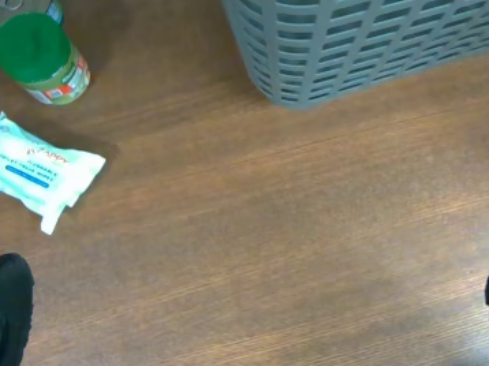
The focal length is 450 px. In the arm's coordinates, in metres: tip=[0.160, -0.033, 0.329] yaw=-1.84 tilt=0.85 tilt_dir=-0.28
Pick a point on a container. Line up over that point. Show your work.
Container: at (36, 53)
Going straight down, the gripper lands at: (268, 299)
Offset right in the picture ≈ -0.222 m
Offset up in the picture ≈ 0.211 m
Picture right, in the arm's axes = (cos(yaw), sin(yaw)) = (cos(-1.84), sin(-1.84)) = (-0.266, -0.964)
Picture up, in the arm's axes = (-sin(yaw), cos(yaw)) = (0.964, -0.266)
Move = offset right * picture right + offset up * picture up = -0.222 * (-0.266, -0.964) + 0.211 * (0.964, -0.266) = (0.262, 0.158) m
Target = tip + move = (0.160, -0.033) + (0.262, 0.158) = (0.422, 0.125) m
Distance to move = sqrt(0.262^2 + 0.158^2) = 0.306 m
Already lined up (within 0.02 m)? 0.306 >= 0.02, so no
